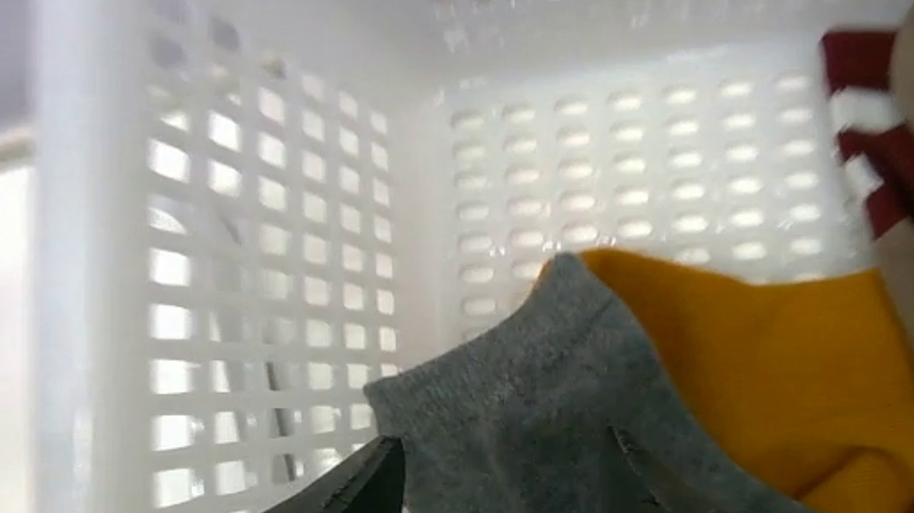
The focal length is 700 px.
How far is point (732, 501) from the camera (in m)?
0.175
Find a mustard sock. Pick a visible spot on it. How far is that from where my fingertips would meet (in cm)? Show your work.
Where the fingertips would meet: at (500, 447), depth ≈ 14.9 cm
Mustard sock: at (795, 373), depth ≈ 18.3 cm
Forward = object depth - fingertip depth = 18.3 - 14.9 = 3.4 cm
Right of the fingertips ≈ 7.6 cm
Down from the fingertips ≈ -1.5 cm
Total distance = sqrt(forward^2 + right^2 + down^2) = sqrt(3.4^2 + 7.6^2 + (-1.5)^2) = 8.5 cm
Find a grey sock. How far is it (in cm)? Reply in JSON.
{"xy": [504, 421], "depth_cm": 17.1}
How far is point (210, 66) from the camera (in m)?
0.144
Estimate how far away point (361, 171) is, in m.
0.192
